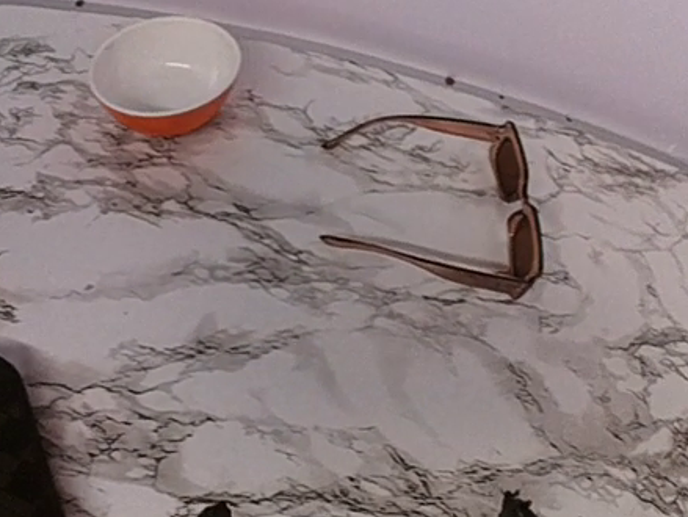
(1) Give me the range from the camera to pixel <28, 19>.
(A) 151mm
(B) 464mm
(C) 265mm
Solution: B
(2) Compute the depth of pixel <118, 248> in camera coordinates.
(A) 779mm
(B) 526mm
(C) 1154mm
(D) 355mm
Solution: D
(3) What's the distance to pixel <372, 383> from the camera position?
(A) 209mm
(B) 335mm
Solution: B
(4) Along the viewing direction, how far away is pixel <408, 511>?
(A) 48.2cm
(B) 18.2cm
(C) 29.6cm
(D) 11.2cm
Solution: C
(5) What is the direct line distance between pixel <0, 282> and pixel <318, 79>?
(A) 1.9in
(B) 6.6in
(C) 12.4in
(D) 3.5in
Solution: C
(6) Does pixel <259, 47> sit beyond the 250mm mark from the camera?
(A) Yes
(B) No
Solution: A
